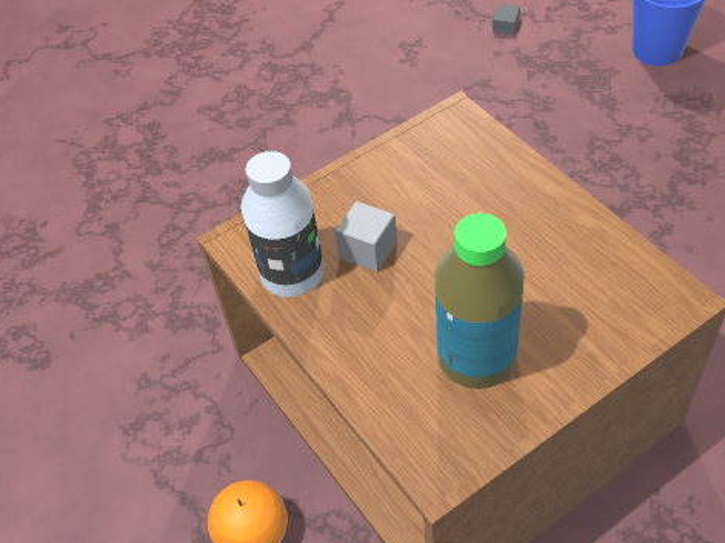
Which has the lower depth value, the bottle seen at (479, 305) or the cup seen at (662, 22)? Answer: The bottle
closer one? the spot at pixel (517, 542) / the spot at pixel (678, 51) Answer: The spot at pixel (517, 542)
If I drew a straight line from the cup seen at (662, 22) to the bottle seen at (479, 305), how long would it be? Answer: 61.0 centimetres
